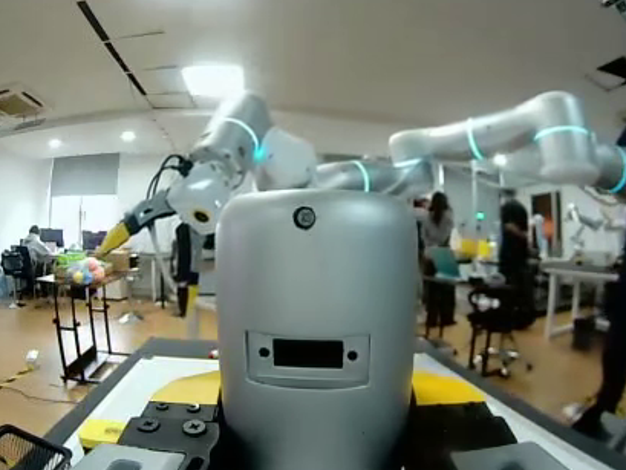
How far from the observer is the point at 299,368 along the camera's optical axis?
2.65 inches

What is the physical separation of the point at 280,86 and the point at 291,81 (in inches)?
5.74

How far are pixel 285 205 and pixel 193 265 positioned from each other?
0.415 m

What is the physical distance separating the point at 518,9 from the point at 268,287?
8.741 ft

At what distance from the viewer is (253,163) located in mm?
510

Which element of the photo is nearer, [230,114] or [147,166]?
[230,114]

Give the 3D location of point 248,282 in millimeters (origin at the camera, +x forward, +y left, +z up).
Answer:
(71, 14, -11)

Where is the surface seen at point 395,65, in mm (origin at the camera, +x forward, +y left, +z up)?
(2681, -766, 1601)

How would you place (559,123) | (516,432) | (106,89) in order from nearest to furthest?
(516,432) → (559,123) → (106,89)

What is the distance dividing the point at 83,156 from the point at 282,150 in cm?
559.1

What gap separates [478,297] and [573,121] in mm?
1972

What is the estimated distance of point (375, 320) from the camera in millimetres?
68

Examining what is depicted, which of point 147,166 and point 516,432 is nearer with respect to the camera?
point 516,432

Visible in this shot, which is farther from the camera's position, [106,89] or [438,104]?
[438,104]

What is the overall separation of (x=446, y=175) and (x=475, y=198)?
1.833 feet

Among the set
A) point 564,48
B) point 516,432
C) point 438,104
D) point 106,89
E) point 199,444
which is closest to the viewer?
point 199,444

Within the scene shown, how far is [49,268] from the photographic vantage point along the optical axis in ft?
11.465

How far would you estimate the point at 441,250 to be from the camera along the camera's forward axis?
8.125 feet

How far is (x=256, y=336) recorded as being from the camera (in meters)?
0.070

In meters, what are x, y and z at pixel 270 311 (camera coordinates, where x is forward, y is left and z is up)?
(0.069, 0.009, -0.017)

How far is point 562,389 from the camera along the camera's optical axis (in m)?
1.505

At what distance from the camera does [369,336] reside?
68mm

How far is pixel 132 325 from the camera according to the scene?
3.207 m
